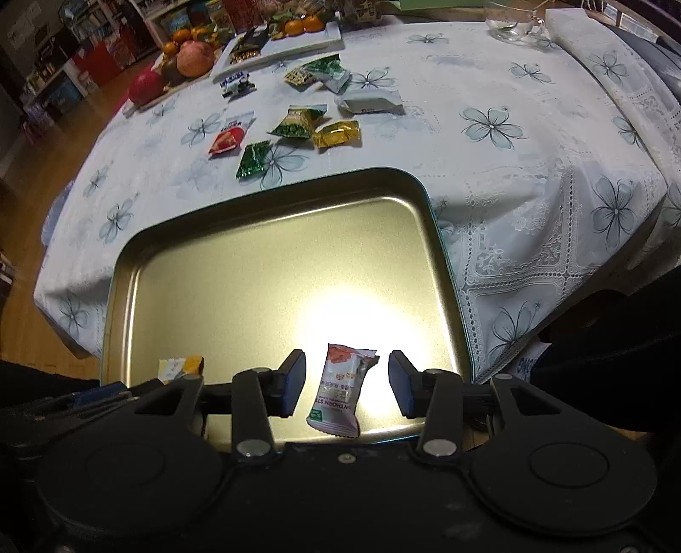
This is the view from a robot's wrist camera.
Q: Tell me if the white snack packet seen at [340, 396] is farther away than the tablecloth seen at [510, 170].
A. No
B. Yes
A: A.
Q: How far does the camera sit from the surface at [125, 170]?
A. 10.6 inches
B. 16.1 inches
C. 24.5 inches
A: B.
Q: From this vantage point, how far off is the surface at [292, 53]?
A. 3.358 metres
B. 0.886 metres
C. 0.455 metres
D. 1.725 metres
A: C.
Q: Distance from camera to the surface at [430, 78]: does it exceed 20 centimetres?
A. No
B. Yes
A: B.
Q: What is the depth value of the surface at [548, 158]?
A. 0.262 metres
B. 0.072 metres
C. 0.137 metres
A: A.
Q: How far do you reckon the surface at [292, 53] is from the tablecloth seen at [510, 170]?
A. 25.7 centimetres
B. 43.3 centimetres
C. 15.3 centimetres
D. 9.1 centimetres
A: B.
